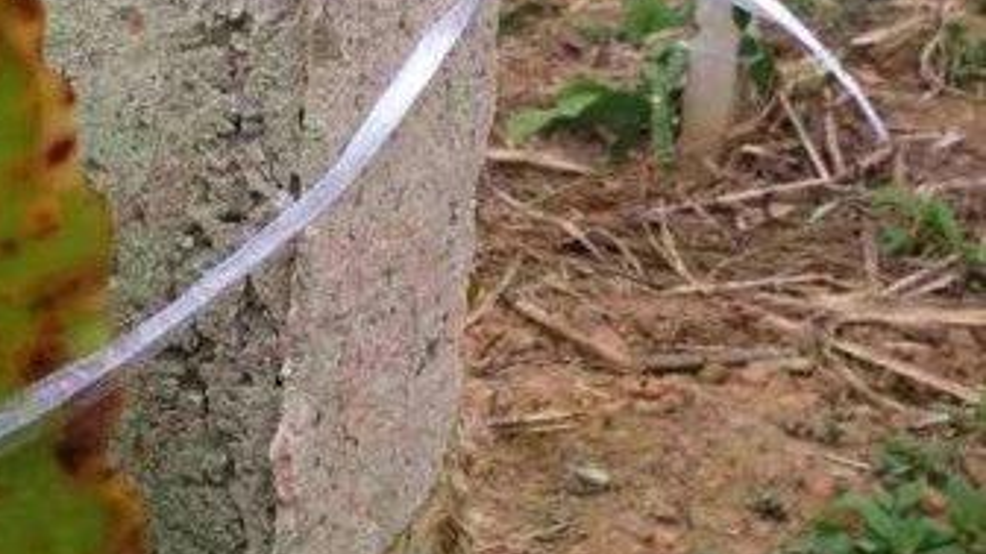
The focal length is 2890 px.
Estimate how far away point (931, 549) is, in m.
1.825
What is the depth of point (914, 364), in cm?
212.2
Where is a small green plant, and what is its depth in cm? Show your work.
Position in the image: (626, 101)
Opposite edges: (520, 142), (688, 7)
Size in pixels = sqrt((688 - 520)^2 + (142 - 7)^2) = 216 px
Physical size ≈ 19.0 cm
Depth = focal length * physical size / size in pixels = 2890 * 19.0 / 216 = 254.2 cm
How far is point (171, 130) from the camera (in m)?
1.182
